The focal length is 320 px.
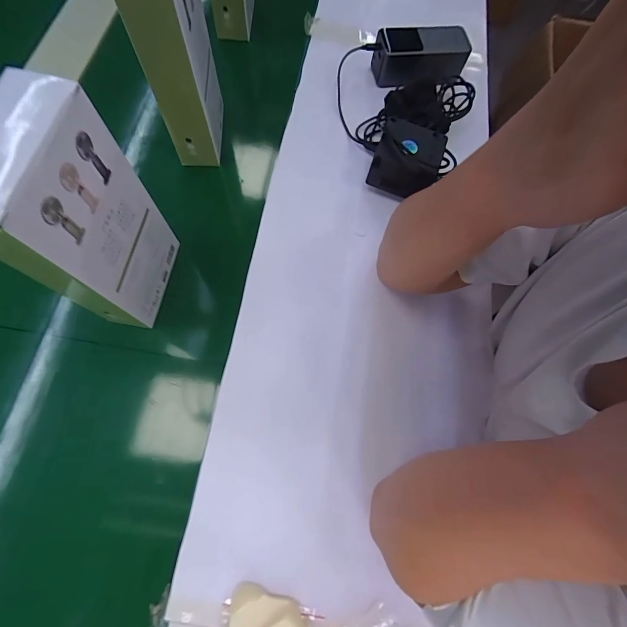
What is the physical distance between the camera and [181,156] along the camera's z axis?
1.357ft

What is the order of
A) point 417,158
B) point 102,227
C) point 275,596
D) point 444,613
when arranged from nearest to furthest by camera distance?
point 444,613, point 102,227, point 275,596, point 417,158

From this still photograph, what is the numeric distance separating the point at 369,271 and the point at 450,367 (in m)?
0.144

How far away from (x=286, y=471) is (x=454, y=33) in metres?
0.609

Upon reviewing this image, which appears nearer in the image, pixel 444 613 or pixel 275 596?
pixel 444 613

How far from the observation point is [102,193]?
9.64 inches

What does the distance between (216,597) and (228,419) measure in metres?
0.146

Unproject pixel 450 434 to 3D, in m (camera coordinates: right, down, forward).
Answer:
(0.141, 0.124, 0.335)

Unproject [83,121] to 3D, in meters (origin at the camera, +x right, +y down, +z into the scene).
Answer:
(-0.152, -0.127, 0.215)

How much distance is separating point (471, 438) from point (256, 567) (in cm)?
23.5

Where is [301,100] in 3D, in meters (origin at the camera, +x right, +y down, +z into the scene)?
(-0.017, -0.308, 0.468)

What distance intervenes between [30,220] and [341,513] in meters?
0.328

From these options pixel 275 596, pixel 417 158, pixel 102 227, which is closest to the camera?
pixel 102 227

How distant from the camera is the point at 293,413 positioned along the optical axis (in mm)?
353

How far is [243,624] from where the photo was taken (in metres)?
0.258

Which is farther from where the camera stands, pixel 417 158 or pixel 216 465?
pixel 417 158

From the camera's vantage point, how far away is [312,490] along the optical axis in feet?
1.027

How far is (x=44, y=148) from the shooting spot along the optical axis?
0.632ft

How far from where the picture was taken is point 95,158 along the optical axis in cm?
23.1

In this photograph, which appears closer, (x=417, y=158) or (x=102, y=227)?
(x=102, y=227)

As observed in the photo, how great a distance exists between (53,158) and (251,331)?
227 mm

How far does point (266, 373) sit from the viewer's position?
366 mm

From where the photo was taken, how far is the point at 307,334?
0.382 metres
